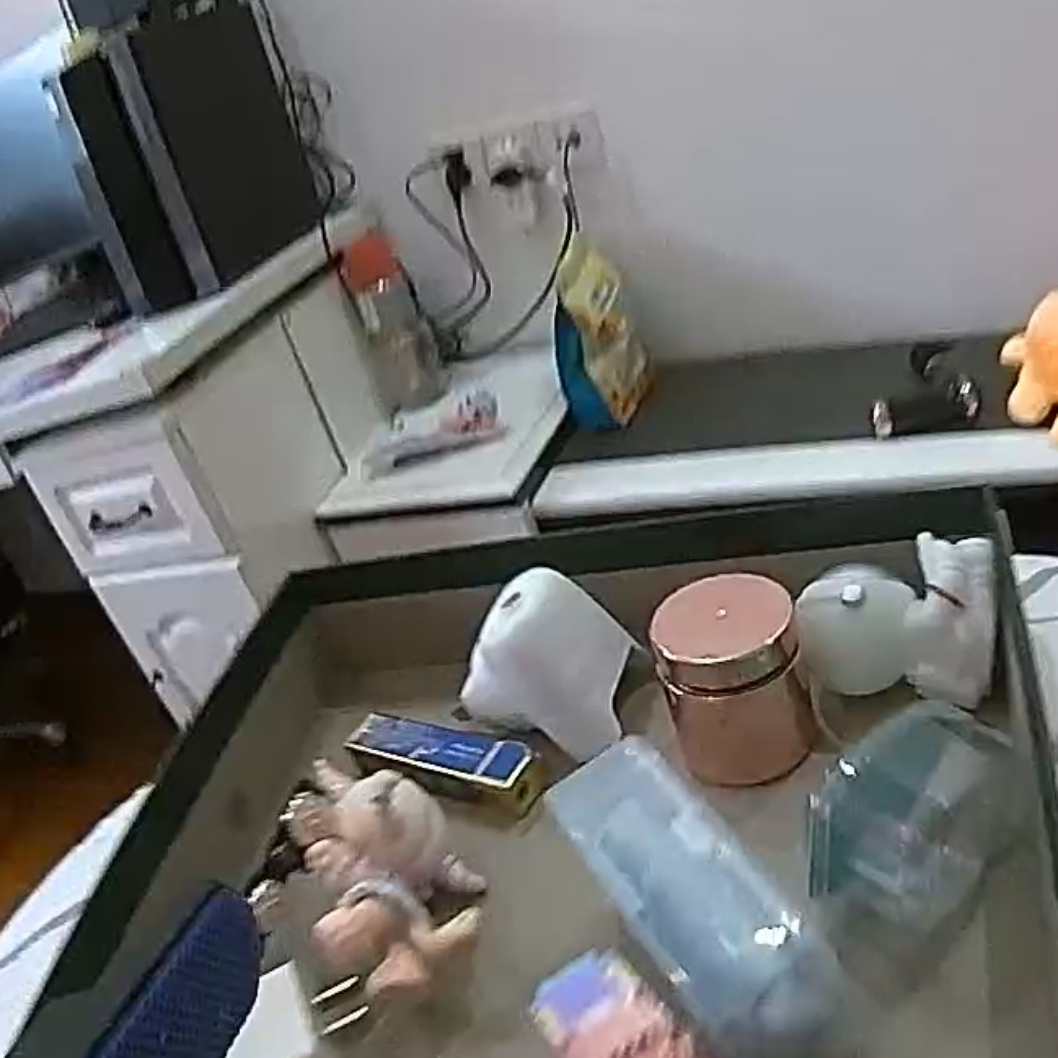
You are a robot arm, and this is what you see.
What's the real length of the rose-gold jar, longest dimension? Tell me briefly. 0.066 meters end to end.
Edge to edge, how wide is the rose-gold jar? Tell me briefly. I'd estimate 0.040 meters.
